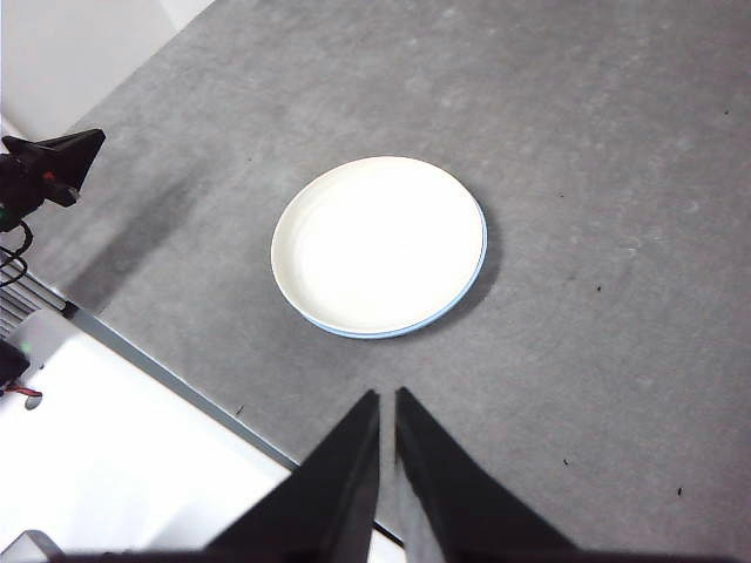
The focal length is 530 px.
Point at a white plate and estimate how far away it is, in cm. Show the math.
Pixel: (379, 243)
Opposite edges: (308, 317), (450, 175)
Apparent size = sqrt((450 - 308)**2 + (317 - 175)**2) = 201 px
Physical size ~ 19.4 cm
Distance = focal length * physical size / apparent size = 530 * 19.4 / 201 = 51.2 cm
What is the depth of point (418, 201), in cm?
53.1
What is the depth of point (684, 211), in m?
0.470
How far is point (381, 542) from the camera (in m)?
0.387
